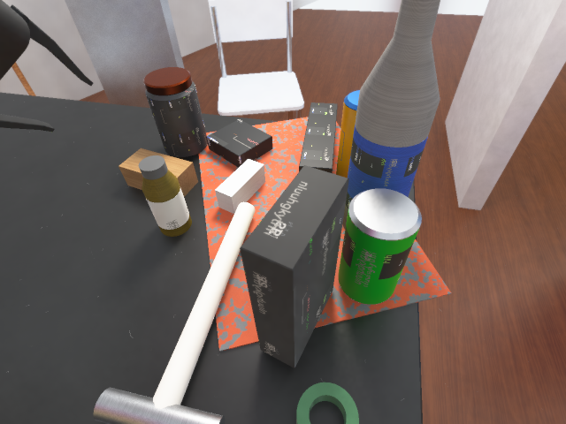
Query: How far is the box near [319, 137] to the jar near [176, 111]? A rough figure will do.
Result: Taking depth into account, the box near [319, 137] and the jar near [176, 111] are 0.23 metres apart.
Query: What's the distance from my viewpoint to the block near [240, 185]? A rough figure will do.
Result: The block near [240, 185] has a depth from the camera of 0.47 metres.
Query: Depth to the box near [319, 137], please. A rough figure will do.
Result: In this image, the depth of the box near [319, 137] is roughly 0.53 metres.
Query: I'd like the distance from the camera to the hammer near [186, 350]. A rough figure will do.
Result: The range from the camera to the hammer near [186, 350] is 0.32 metres.
Query: point [82, 351] vs point [547, 140], which is further away
Result: When point [82, 351] and point [547, 140] are compared by camera distance, the farther is point [547, 140].
Query: does point [259, 412] sit further than 0.15 metres away from the lens
True or false?
Result: true
Query: How far back from the lens is the jar near [176, 111]? A rough figure will do.
Result: Seen from the camera, the jar near [176, 111] lies at a depth of 0.51 metres.
